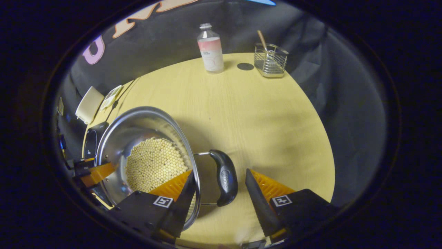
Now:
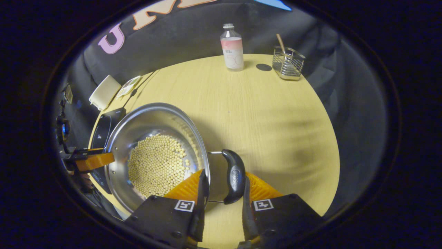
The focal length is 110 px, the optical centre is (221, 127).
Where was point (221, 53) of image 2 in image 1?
[199, 55]
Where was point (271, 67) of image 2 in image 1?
[253, 66]
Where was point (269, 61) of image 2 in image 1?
[250, 59]
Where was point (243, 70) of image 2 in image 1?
[223, 71]
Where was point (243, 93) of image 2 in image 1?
[225, 95]
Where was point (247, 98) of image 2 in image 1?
[230, 99]
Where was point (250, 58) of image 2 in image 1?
[231, 58]
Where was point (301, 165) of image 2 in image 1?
[293, 161]
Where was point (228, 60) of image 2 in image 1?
[206, 62]
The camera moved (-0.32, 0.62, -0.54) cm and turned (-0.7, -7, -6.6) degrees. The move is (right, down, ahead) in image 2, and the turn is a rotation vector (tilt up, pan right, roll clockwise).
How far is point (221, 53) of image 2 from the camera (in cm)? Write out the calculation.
Same point in image 1: (199, 55)
Lens distortion: too large to triangulate
Estimated depth ≈ 38.4 cm
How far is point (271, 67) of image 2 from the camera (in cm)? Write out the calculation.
Same point in image 1: (253, 66)
Lens distortion: too large to triangulate
Estimated depth ≈ 31.0 cm
